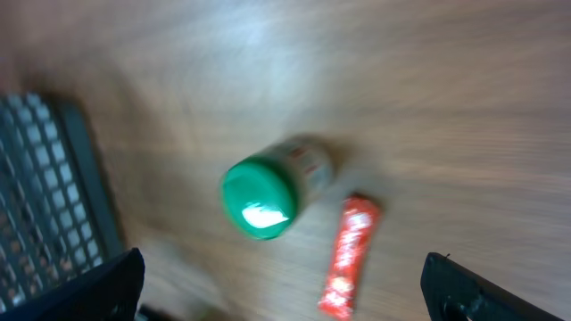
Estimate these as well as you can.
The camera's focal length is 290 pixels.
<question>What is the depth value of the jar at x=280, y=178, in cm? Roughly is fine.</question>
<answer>~22 cm</answer>
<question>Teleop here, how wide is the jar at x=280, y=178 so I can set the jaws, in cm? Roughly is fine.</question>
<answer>~6 cm</answer>
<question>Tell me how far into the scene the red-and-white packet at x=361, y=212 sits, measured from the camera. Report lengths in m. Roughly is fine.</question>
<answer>~0.26 m</answer>
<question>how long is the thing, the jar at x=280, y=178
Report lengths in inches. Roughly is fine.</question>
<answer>~4 in</answer>
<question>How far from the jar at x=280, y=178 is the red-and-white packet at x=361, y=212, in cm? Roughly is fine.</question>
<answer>~9 cm</answer>
